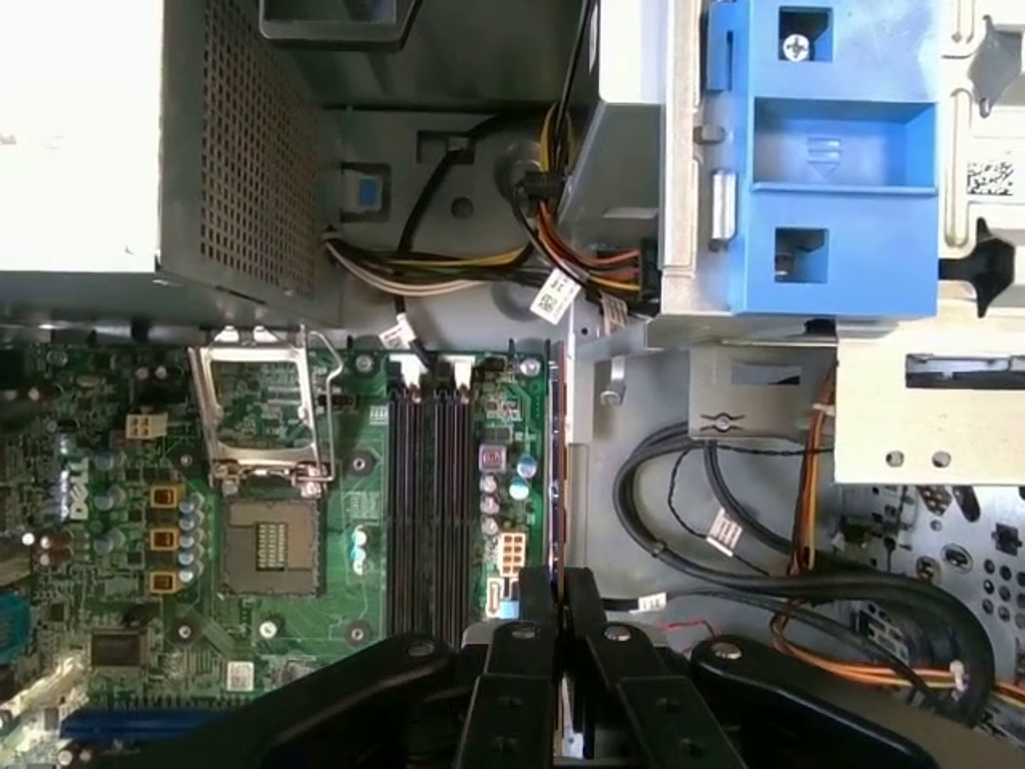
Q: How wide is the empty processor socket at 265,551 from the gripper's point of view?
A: It's about 4.1 cm across.
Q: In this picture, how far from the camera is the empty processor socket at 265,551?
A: That's 27.4 cm.
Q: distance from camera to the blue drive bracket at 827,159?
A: Looks like 12.8 cm.
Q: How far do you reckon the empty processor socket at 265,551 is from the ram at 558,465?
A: Looks like 13.3 cm.
